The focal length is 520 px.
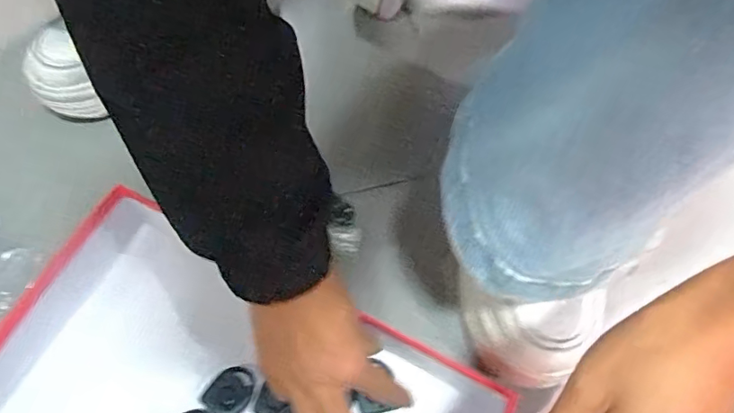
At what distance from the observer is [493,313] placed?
0.38 meters

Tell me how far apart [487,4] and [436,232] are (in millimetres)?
244

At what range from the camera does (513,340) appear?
36.4 centimetres

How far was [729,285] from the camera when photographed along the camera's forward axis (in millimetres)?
228

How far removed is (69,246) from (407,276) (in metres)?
0.26

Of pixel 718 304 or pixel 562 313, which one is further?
pixel 562 313

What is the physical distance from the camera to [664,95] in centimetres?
19.3

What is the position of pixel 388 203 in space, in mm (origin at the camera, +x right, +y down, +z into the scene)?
(16, -1, 458)

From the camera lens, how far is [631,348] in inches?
9.24

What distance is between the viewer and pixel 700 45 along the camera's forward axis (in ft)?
0.59

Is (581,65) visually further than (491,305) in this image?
No

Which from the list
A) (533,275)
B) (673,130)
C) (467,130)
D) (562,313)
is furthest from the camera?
(562,313)

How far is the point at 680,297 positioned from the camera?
238 mm

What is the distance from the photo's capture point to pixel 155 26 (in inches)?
9.57

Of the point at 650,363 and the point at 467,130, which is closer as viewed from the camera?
the point at 650,363

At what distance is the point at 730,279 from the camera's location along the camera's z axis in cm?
23.0

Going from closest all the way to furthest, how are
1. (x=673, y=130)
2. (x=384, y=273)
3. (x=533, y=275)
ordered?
(x=673, y=130)
(x=533, y=275)
(x=384, y=273)

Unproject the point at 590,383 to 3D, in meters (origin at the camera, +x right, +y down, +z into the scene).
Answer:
(0.097, 0.078, 0.237)

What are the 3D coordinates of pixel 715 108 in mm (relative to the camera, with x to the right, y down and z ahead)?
(107, -30, 182)

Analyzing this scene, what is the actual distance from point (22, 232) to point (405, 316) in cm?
33.9

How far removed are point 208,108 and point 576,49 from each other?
16.9cm

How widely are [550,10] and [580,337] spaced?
0.21m

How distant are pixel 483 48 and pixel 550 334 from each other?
30.5cm
